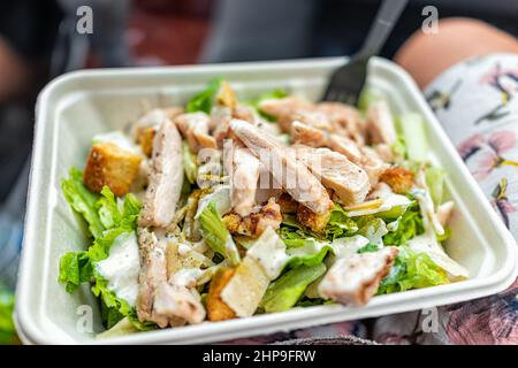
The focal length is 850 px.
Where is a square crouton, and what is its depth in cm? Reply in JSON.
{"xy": [111, 168], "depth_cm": 38.7}
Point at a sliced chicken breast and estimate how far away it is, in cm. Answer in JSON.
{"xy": [164, 178], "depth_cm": 37.5}
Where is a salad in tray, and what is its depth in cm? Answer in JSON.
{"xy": [256, 211], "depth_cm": 35.2}
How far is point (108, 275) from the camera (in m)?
0.35
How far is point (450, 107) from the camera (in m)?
0.44
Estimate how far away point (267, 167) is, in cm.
35.7
